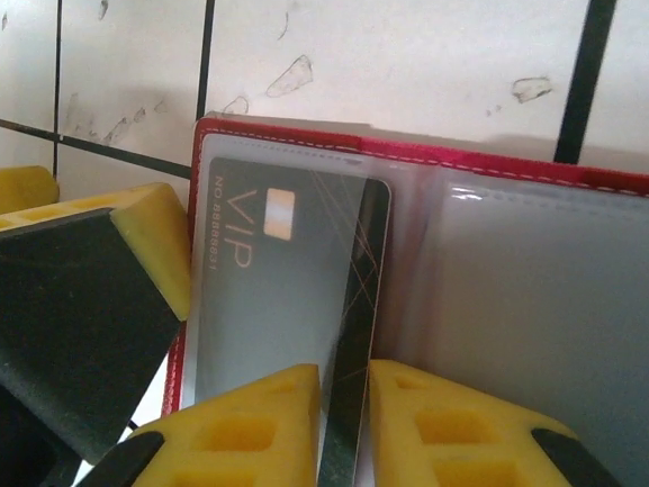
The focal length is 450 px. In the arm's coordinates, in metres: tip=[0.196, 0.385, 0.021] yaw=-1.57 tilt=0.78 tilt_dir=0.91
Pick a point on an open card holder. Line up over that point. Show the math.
Open card holder: at (559, 296)
Spot straight below the gripper: (347, 383)
Gap right in the image ≈ 0.041 m
Gap up in the image ≈ 0.022 m
Image right, in the arm's axes = (cos(yaw), sin(yaw)) = (cos(-1.57), sin(-1.57)) = (0.001, -1.000)
Image up, in the arm's axes = (-sin(yaw), cos(yaw)) = (1.000, 0.001)
Move = gap right × image right + gap up × image up = 0.041 × (0.001, -1.000) + 0.022 × (1.000, 0.001) = (0.022, -0.041) m
New position = tip + move = (0.196, 0.385) + (0.022, -0.041) = (0.218, 0.344) m
Distance to move = √(0.022² + (-0.041)²) = 0.047 m
Lined up before the move (within 0.02 m)? 0.047 ≥ 0.02, so no
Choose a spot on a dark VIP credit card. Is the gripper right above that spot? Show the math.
Dark VIP credit card: at (272, 285)
Spot straight below the gripper: (347, 383)
Gap right in the image ≈ -0.020 m
Gap up in the image ≈ 0.020 m
Image right, in the arm's axes = (cos(yaw), sin(yaw)) = (cos(-1.57), sin(-1.57)) = (0.001, -1.000)
Image up, in the arm's axes = (-sin(yaw), cos(yaw)) = (1.000, 0.001)
Move = gap right × image right + gap up × image up = -0.020 × (0.001, -1.000) + 0.020 × (1.000, 0.001) = (0.020, 0.020) m
New position = tip + move = (0.196, 0.385) + (0.020, 0.020) = (0.216, 0.405) m
Distance to move = √(0.020² + 0.020²) = 0.028 m
Lined up (within 0.02 m)? 0.028 ≥ 0.02, so no
